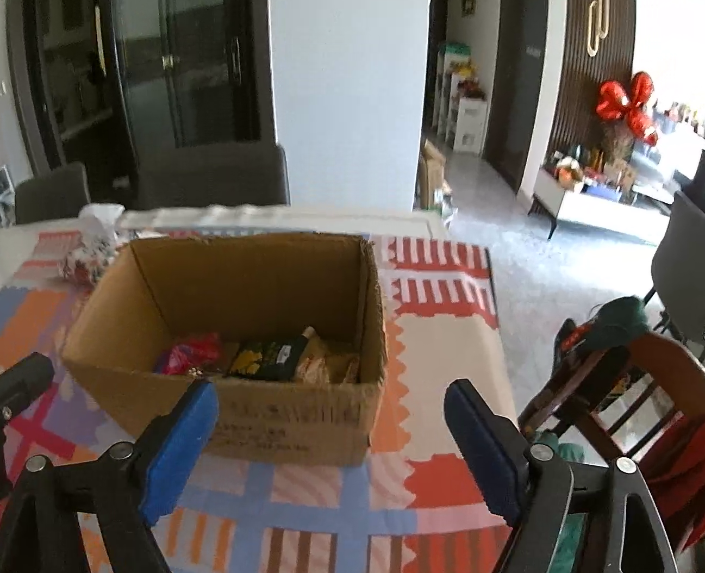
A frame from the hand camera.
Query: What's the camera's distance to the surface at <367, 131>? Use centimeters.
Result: About 124cm
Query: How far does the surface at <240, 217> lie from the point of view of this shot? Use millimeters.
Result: About 598mm
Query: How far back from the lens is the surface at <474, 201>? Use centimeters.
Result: About 236cm
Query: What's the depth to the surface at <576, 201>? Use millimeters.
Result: About 1744mm
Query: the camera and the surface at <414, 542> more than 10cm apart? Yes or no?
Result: Yes
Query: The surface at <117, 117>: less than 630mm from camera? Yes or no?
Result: No
